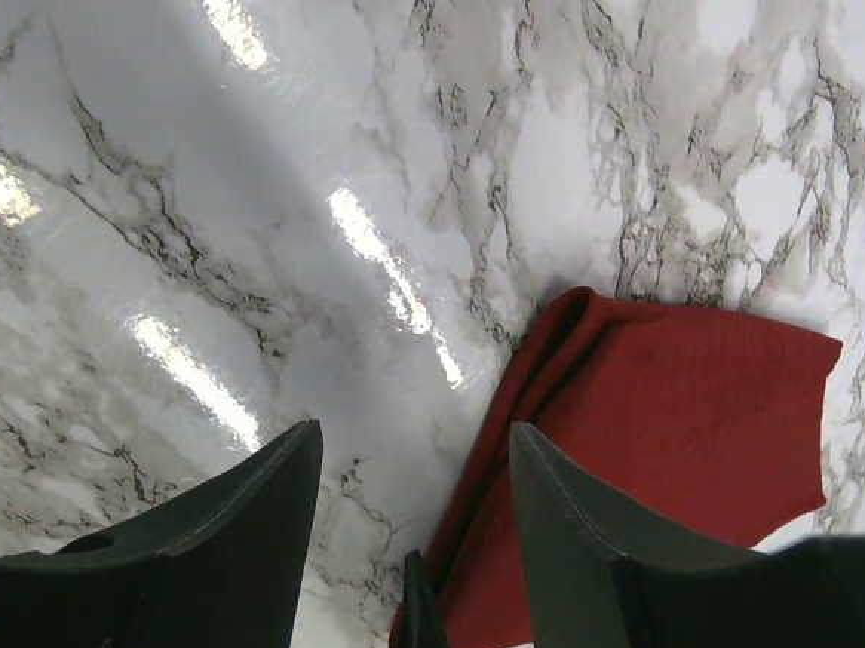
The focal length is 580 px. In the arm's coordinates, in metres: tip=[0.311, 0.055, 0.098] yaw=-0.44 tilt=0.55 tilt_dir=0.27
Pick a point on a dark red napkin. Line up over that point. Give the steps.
Dark red napkin: at (690, 407)
Spot straight below the gripper: (324, 310)
Error right in the picture ~ 0.197 m
Error up in the picture ~ -0.094 m
Picture right, in the arm's axes = (cos(yaw), sin(yaw)) = (cos(-0.44), sin(-0.44)) = (0.905, -0.426)
Picture up, in the arm's axes = (-sin(yaw), cos(yaw)) = (0.426, 0.905)
Move = error right * picture right + error up * picture up = 0.197 * (0.905, -0.426) + (-0.094) * (0.426, 0.905) = (0.138, -0.169) m
New position = tip + move = (0.311, 0.055) + (0.138, -0.169) = (0.449, -0.114) m
Distance to move = sqrt(0.138**2 + (-0.169)**2) = 0.218 m
Lined up before moving (within 0.02 m)? 0.218 >= 0.02, so no
